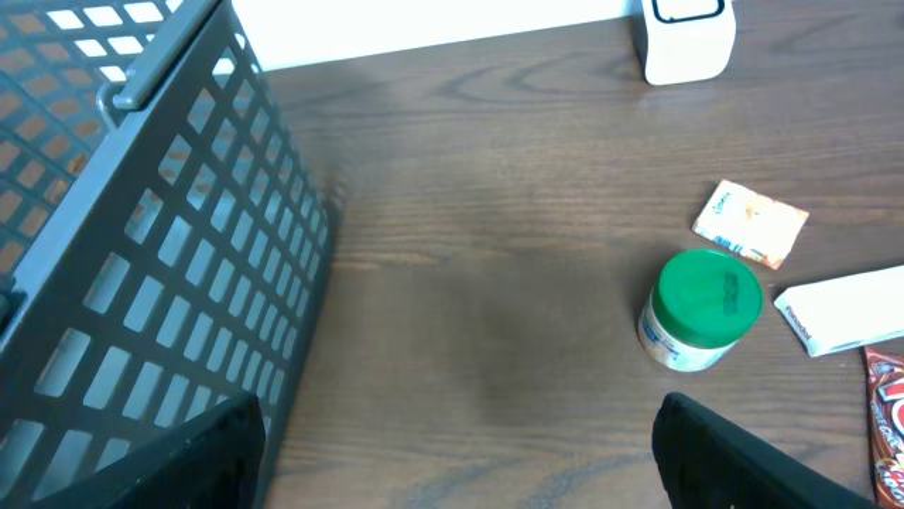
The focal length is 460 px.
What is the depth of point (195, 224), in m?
0.253
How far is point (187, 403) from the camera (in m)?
0.254
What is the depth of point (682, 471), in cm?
8.4
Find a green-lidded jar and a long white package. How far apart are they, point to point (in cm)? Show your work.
Green-lidded jar: pixel (704, 304), depth ≈ 30.6 cm
Long white package: pixel (842, 311), depth ≈ 34.5 cm
Offset in the image plane ≈ 12.8 cm
Depth offset = 34.5 - 30.6 = 3.9 cm
Distance = √(offset in the image plane² + depth offset²) = √(12.8² + 3.9²) = 13.4 cm
